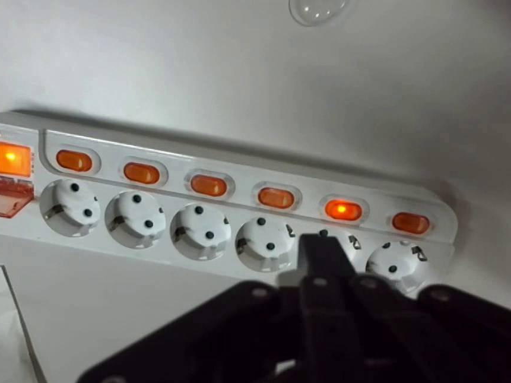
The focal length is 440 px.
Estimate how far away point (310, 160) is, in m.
0.295
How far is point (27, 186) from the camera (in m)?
0.280
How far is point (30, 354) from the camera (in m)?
0.370
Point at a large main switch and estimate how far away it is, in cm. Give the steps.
Location: (13, 158)
Endpoints: (10, 177), (14, 144)
Span in the image = sqrt((14 - 10)^2 + (177 - 144)^2) = 33 px
True span: about 2.1 cm
Depth = focal length * true span / span in the image = 440 * 2.1 / 33 = 28.0 cm
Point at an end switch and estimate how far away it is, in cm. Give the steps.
Location: (410, 222)
Endpoints: (392, 219), (429, 227)
Span in the image = sqrt((429 - 392)^2 + (227 - 219)^2) = 38 px
True span: about 2.4 cm
Depth = focal length * true span / span in the image = 440 * 2.4 / 38 = 27.8 cm
